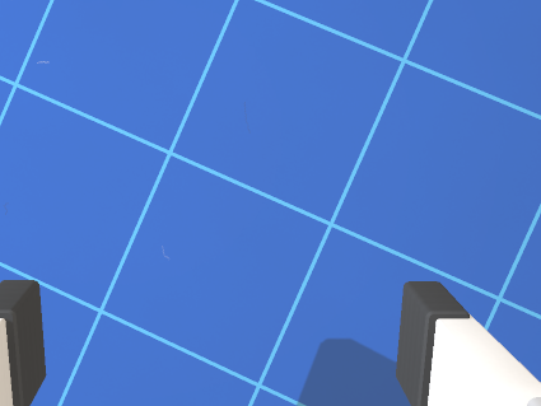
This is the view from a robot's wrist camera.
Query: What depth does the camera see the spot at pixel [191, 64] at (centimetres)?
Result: 17.4 cm
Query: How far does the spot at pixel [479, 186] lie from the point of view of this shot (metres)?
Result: 0.175 m
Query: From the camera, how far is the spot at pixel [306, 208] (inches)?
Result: 6.9 in
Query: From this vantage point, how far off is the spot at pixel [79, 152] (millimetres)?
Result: 175 mm
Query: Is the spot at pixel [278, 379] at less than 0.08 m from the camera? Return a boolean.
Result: False
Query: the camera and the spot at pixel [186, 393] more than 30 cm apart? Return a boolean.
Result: False
